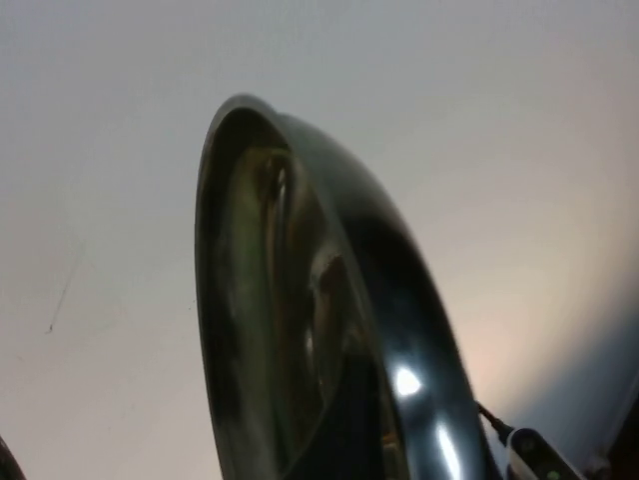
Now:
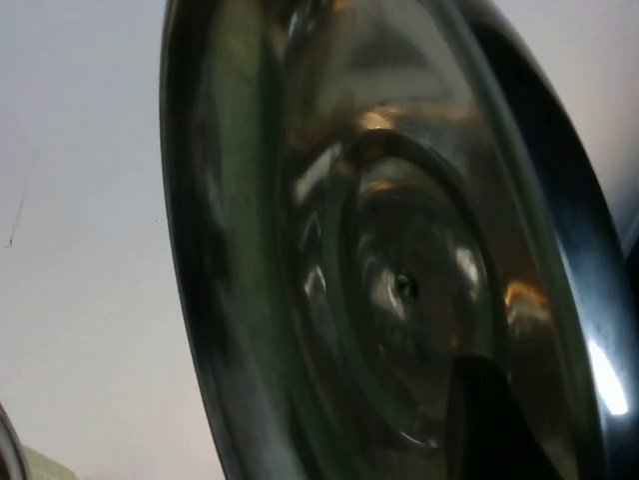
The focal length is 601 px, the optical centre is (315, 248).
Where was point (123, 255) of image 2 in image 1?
[159, 342]
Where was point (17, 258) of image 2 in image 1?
[59, 344]
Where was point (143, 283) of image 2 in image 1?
[176, 370]
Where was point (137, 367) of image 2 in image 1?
[165, 455]
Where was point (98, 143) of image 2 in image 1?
[143, 236]
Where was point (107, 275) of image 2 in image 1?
[142, 362]
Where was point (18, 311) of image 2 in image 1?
[55, 396]
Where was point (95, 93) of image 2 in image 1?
[144, 191]
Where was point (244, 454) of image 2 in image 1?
out of view
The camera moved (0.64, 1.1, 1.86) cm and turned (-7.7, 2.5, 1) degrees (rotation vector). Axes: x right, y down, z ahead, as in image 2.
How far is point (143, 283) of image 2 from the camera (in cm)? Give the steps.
In image 1: (176, 370)
Lens distortion: small
With the camera's turn undone = (176, 370) rotated by (7.7, -2.5, -1) degrees = (152, 291)
Parallax in x = 152 - 143 = 9 px, too small to triangulate
Depth ≈ 72.7 cm
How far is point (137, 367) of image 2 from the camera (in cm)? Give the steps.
In image 1: (165, 455)
Lens distortion: small
With the camera's turn undone = (165, 455) rotated by (7.7, -2.5, -1) degrees = (146, 373)
Parallax in x = 146 - 137 = 9 px, too small to triangulate
Depth ≈ 80.8 cm
